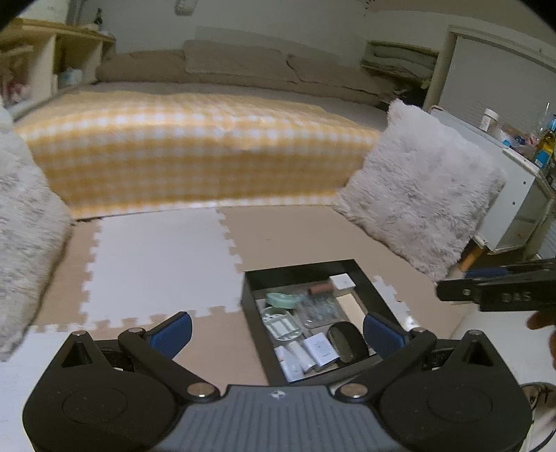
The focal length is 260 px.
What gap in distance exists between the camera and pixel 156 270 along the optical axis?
425mm

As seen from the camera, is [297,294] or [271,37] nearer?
[297,294]

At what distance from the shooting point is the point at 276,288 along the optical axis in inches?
16.52

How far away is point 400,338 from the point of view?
0.097 m

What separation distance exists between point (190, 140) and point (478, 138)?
729 mm

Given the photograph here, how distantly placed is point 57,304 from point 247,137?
1.576 ft

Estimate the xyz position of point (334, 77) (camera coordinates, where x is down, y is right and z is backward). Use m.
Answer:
(-1.273, 0.415, -1.531)

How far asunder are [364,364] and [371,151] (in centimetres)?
53.1

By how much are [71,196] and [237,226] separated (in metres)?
0.399

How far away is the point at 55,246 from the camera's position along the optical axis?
0.344 m

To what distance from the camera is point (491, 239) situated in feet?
1.688

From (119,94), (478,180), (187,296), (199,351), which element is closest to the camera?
(199,351)

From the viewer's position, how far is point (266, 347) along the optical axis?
307 millimetres

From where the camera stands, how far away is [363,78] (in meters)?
1.654

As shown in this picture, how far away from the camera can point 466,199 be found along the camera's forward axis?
469 mm

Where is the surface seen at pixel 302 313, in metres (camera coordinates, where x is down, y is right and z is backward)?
(0.095, 0.041, -0.406)

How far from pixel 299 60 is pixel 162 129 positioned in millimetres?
1663

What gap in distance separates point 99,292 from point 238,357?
0.257 m

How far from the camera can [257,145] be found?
0.508 metres

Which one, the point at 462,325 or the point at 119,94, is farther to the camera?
the point at 119,94

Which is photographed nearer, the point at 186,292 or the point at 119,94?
the point at 186,292

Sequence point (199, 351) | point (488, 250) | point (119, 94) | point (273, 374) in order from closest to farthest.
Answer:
point (273, 374) → point (199, 351) → point (488, 250) → point (119, 94)

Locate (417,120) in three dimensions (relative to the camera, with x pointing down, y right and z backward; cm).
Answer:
(-33.9, 35.4, -52.5)
